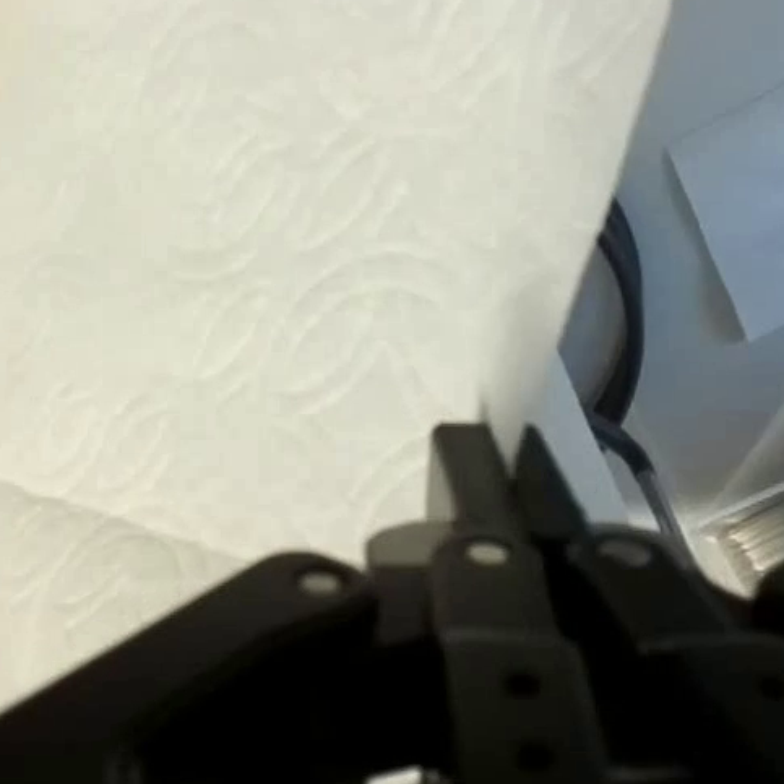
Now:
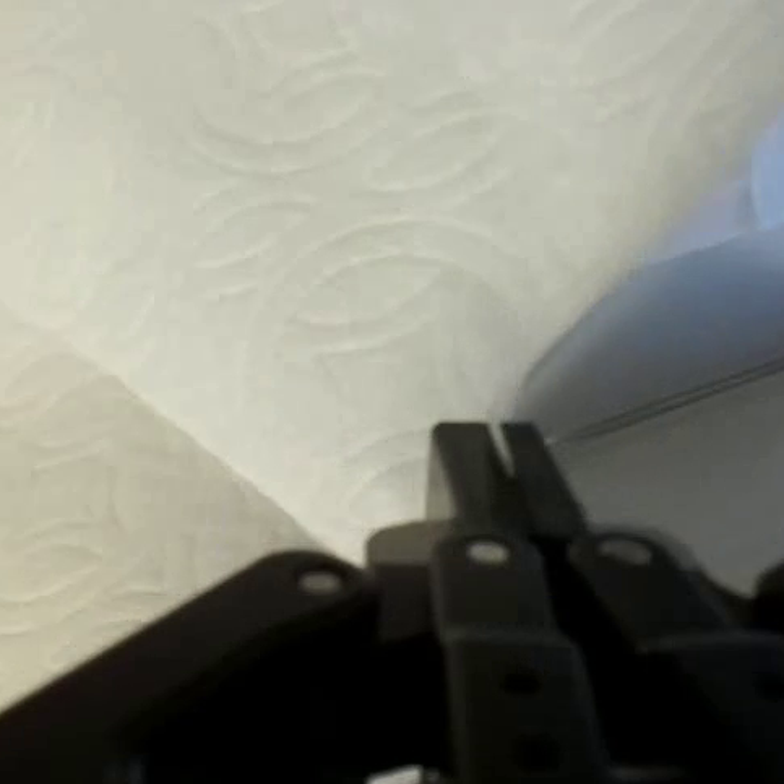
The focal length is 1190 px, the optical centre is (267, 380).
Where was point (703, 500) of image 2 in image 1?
out of view
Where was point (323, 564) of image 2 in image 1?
on the gripper
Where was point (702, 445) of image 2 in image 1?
out of view
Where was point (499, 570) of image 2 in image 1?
on the gripper
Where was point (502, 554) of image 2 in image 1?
on the gripper
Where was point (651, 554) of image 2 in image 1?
on the gripper
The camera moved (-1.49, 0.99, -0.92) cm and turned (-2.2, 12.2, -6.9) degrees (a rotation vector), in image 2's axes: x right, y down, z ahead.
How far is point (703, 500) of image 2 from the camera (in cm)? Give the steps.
Same point in image 1: out of view, so can't triangulate
Depth by eye ≈ 43.4 cm
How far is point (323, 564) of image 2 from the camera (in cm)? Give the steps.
Same point in image 1: it moves with the camera, so can't triangulate
Depth by eye ≈ 12.3 cm
